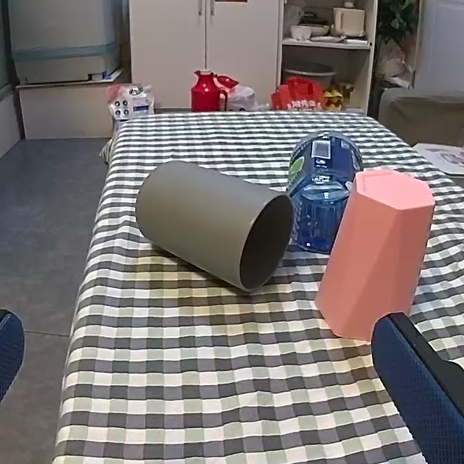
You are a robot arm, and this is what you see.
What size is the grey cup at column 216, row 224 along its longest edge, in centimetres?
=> Approx. 11.8 centimetres.
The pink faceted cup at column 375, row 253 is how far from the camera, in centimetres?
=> Approx. 22.2 centimetres.
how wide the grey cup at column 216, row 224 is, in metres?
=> Approx. 0.068 metres.
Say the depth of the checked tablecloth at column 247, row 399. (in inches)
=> Approx. 8.4 inches.
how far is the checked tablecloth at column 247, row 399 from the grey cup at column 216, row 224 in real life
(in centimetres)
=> Approx. 11.1 centimetres.
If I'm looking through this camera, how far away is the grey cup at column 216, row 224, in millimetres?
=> Approx. 271 millimetres.
